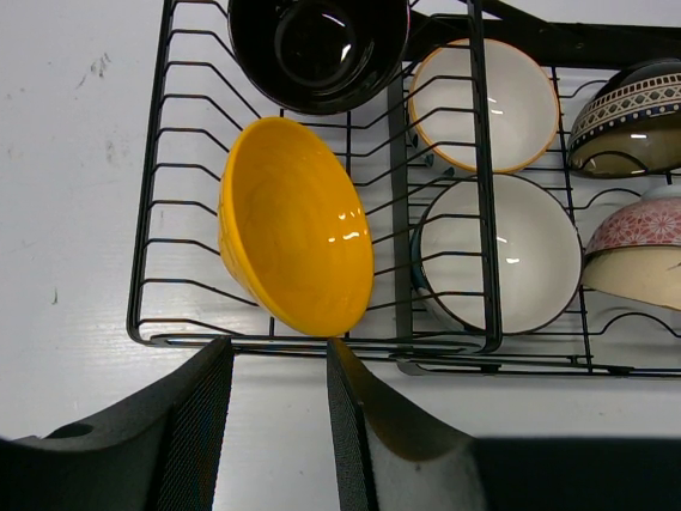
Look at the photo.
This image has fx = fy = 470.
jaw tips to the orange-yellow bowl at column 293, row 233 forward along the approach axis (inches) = 4.9
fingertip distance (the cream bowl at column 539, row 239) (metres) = 0.252
